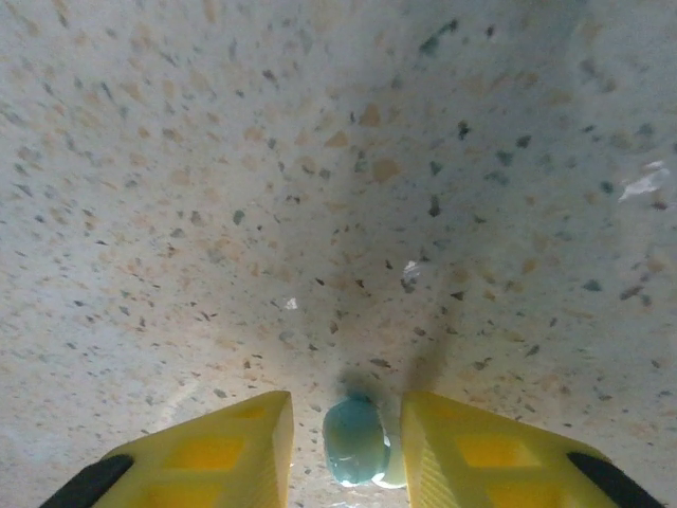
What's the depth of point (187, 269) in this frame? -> About 9.0 centimetres.
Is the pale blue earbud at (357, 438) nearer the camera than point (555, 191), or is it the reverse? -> Point (555, 191).
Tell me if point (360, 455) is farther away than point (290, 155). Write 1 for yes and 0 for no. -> 1
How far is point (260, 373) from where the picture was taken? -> About 10.4 centimetres.
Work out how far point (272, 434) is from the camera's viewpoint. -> About 7.1 centimetres.
